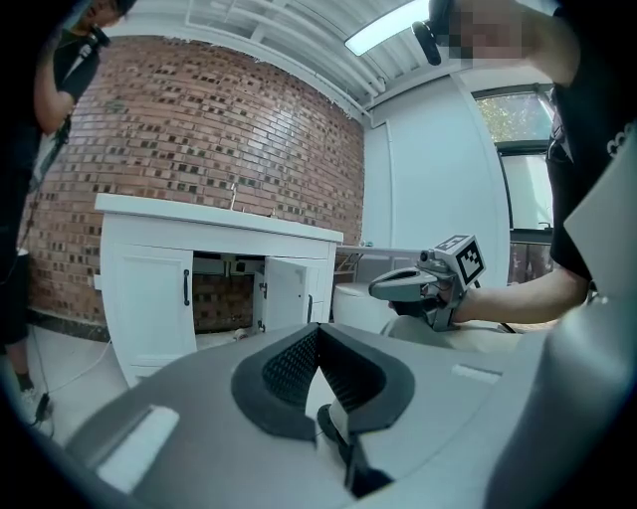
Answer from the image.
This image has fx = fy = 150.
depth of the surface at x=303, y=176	3.9 feet
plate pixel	not in the image
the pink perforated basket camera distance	not in this picture
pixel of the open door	x=283, y=293
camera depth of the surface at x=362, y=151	5.6 feet
